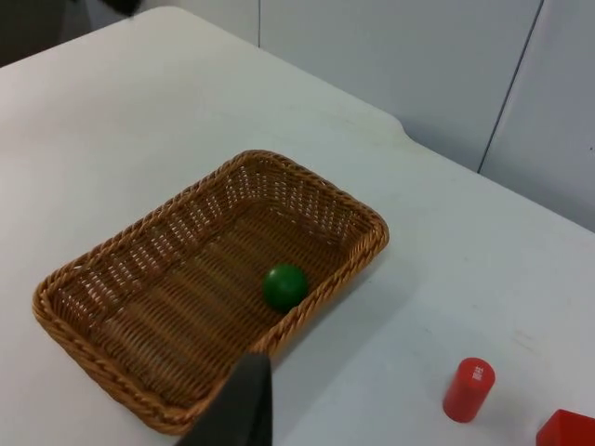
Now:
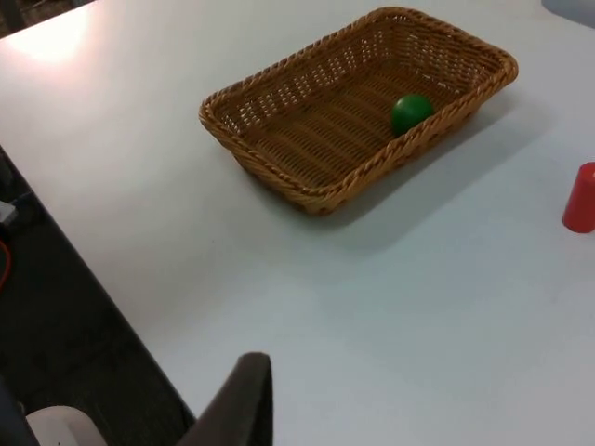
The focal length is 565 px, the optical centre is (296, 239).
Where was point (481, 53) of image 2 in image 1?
[350, 210]
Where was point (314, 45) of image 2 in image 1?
[174, 200]
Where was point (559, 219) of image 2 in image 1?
[439, 404]
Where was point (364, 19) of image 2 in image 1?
[228, 166]
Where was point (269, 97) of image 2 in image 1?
[122, 264]
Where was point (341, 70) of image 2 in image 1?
[205, 220]
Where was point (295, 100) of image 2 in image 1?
[153, 262]
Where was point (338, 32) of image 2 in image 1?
[200, 184]
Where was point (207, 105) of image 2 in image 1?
[43, 292]
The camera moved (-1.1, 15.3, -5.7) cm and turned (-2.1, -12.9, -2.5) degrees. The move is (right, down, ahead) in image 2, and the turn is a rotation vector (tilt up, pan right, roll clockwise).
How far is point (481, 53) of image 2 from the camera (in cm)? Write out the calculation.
Same point in image 1: (350, 210)
Lens distortion: small
With the camera's turn undone = (350, 210) rotated by (2.1, 12.9, 2.5) degrees = (486, 193)
Disparity in y = 193 − 53 = 140 px
Pixels from centre = 193 − 239 = -46 px
Depth = (focal length × move down − pixels from centre × move ahead) ÷ disparity = (565 × 15.3 − (-46) × (-5.7)) ÷ 140 = (8644.5 − 262.2) ÷ 140 = 8382.3 ÷ 140 = 59.9 cm
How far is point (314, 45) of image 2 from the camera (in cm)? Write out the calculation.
Same point in image 1: (174, 200)
Lens distortion: small
With the camera's turn undone = (174, 200) rotated by (2.1, 12.9, 2.5) degrees = (305, 178)
Disparity in y = 178 − 45 = 133 px
Pixels from centre = 178 − 239 = -61 px
Depth = (focal length × move down − pixels from centre × move ahead) ÷ disparity = (565 × 15.3 − (-61) × (-5.7)) ÷ 133 = (8644.5 − 347.7) ÷ 133 = 8296.8 ÷ 133 = 62.4 cm
